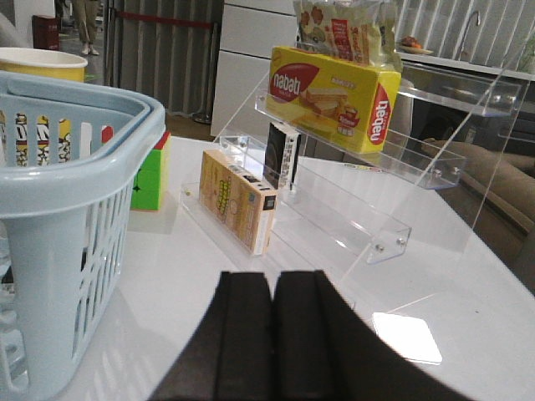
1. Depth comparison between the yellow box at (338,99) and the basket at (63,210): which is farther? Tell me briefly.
The more distant is the yellow box.
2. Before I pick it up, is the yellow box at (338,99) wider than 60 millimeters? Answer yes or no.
yes
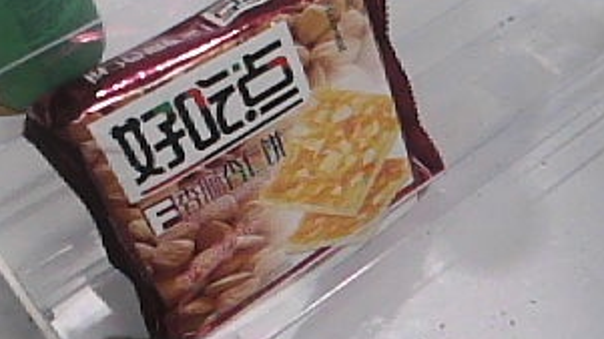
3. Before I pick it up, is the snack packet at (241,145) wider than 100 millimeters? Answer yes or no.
yes
